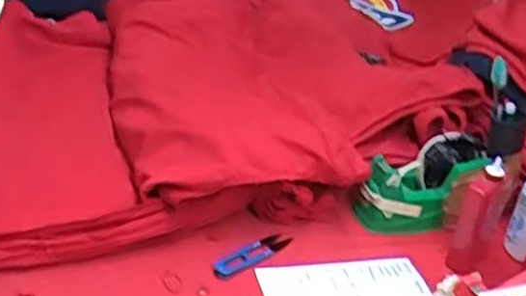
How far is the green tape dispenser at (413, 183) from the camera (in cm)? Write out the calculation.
Edge pixels: (351, 207), (491, 160)
Actual span ≈ 16.2 cm
Span in the image = √((491 - 351)² + (207 - 160)²) = 148 px
Focal length ≈ 700 px
Depth = focal length × actual span / span in the image = 700 × 16.2 / 148 = 76.6 cm
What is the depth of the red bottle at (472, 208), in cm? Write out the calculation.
Edge pixels: (495, 157), (464, 274)
Actual span ≈ 12.1 cm
Span in the image = √((495 - 464)² + (274 - 157)²) = 121 px
Depth = focal length × actual span / span in the image = 700 × 12.1 / 121 = 70.0 cm
